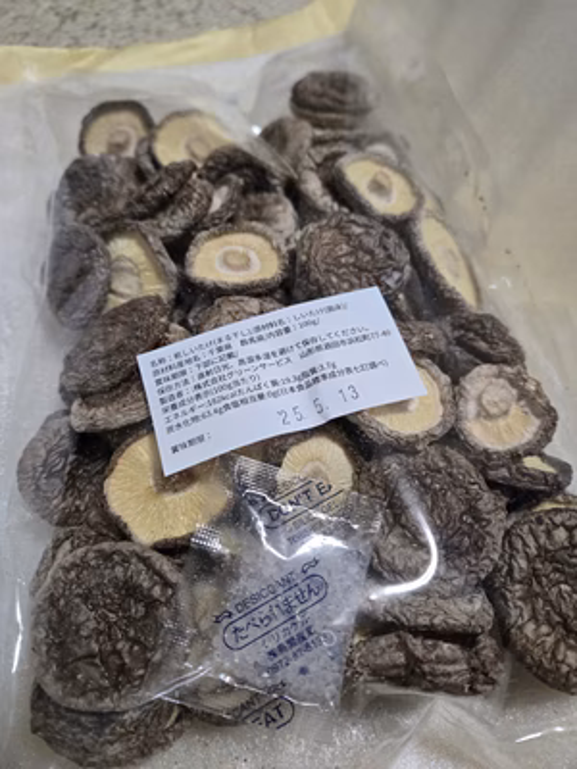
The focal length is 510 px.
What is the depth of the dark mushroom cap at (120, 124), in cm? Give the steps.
Edge pixels: (80, 128), (153, 128)
True size ≈ 3.6 cm
Size in the image = 153 - 80 = 73 px
Depth = focal length · true size / size in the image = 510 · 3.6 / 73 = 25.2 cm
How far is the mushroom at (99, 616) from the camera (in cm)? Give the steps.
Edge pixels: (109, 540), (109, 711)
True size ≈ 4.4 cm
Size in the image = 711 - 540 = 171 px
Depth = focal length · true size / size in the image = 510 · 4.4 / 171 = 13.1 cm
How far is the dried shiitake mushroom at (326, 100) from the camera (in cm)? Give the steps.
Edge pixels: (290, 100), (370, 100)
True size ≈ 3.7 cm
Size in the image = 370 - 290 = 80 px
Depth = focal length · true size / size in the image = 510 · 3.7 / 80 = 23.6 cm
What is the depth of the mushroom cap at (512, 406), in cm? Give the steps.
Edge pixels: (456, 415), (557, 415)
True size ≈ 3.5 cm
Size in the image = 557 - 456 = 101 px
Depth = focal length · true size / size in the image = 510 · 3.5 / 101 = 17.7 cm
